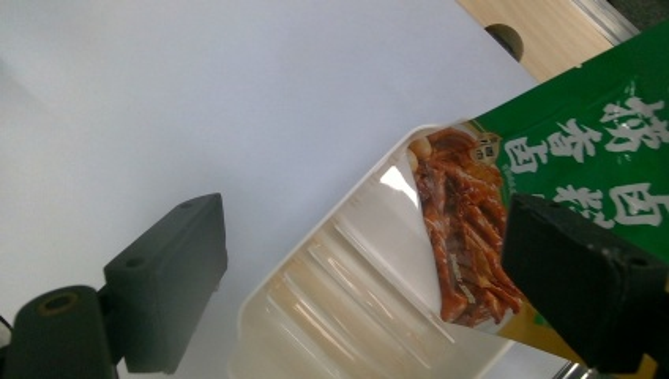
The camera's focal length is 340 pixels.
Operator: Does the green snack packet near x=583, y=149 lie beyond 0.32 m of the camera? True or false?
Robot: false
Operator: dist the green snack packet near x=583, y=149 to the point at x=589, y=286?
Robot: 0.120 m
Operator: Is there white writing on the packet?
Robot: Yes, there are white characters printed on the packet.
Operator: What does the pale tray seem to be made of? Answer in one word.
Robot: Plastic
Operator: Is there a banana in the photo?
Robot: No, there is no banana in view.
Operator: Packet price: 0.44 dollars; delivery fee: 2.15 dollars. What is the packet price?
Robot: The packet price is 0.44 dollars.
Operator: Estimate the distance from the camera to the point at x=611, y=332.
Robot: 0.061 m
